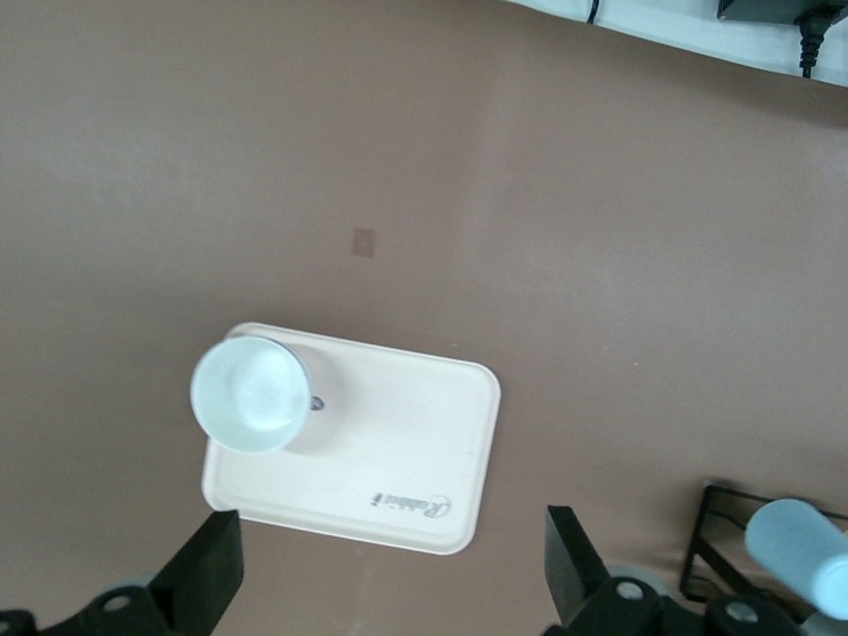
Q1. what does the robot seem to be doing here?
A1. it looks like it's placing a cup on a tray or picking one up from it.

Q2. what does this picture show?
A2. a pale cup sits at one end of a white rectangular tray on a brownish surface, with black gripper fingers at the bottom edge, a light blue cylindrical object on a black rack at the lower right, and a dark cable and plug at the top right.

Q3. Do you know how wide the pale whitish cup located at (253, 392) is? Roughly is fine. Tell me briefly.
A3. Somewhere near 12 cm.

